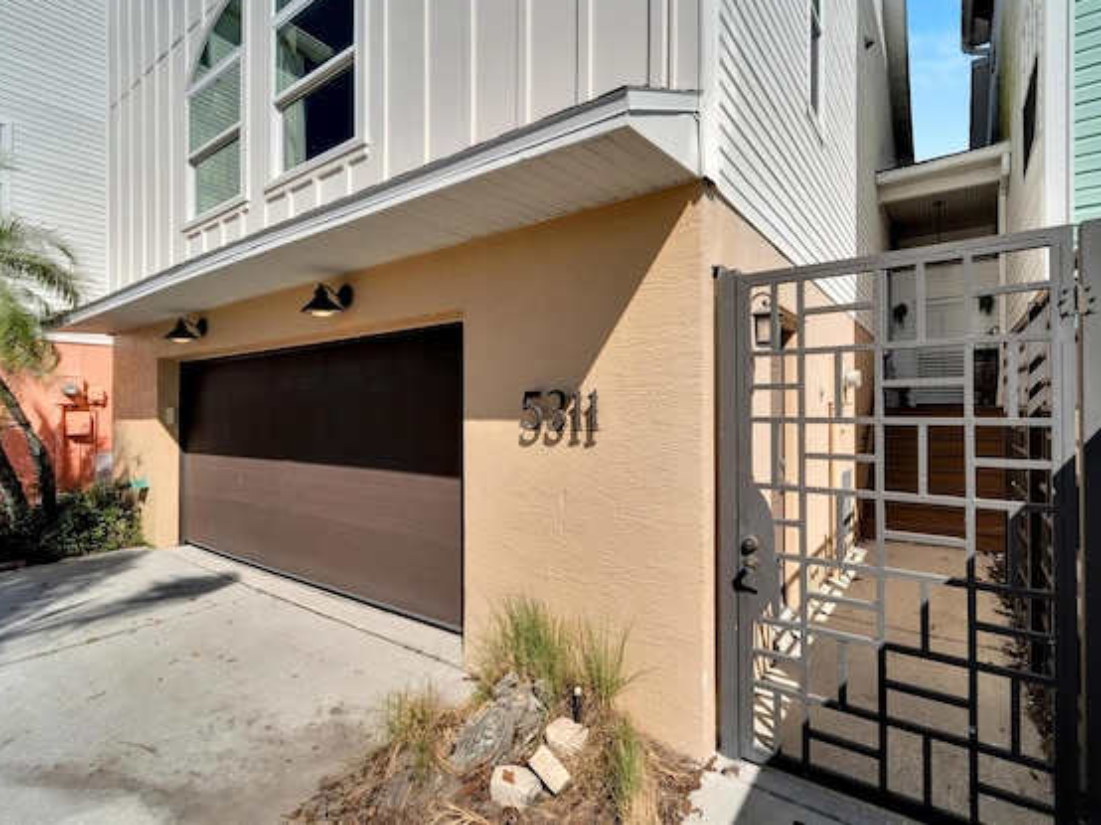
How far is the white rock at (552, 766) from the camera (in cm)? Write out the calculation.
Opposite edges: (535, 750), (565, 790)
Physical size ≈ 22.5 cm
Size in pixels = √((565 − 535)² + (790 − 750)²) = 50 px
Focal length ≈ 560 px
Distance = focal length × physical size ÷ size in pixels = 560 × 22.5 ÷ 50 = 252.0 cm
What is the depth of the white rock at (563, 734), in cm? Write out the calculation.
Opposite edges: (543, 737), (589, 737)
Physical size ≈ 21.9 cm
Size in pixels = 589 − 543 = 46 px
Distance = focal length × physical size ÷ size in pixels = 560 × 21.9 ÷ 46 = 266.6 cm
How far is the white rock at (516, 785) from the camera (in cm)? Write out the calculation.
Opposite edges: (488, 789), (543, 789)
Physical size ≈ 23.9 cm
Size in pixels = 543 − 488 = 55 px
Distance = focal length × physical size ÷ size in pixels = 560 × 23.9 ÷ 55 = 243.3 cm
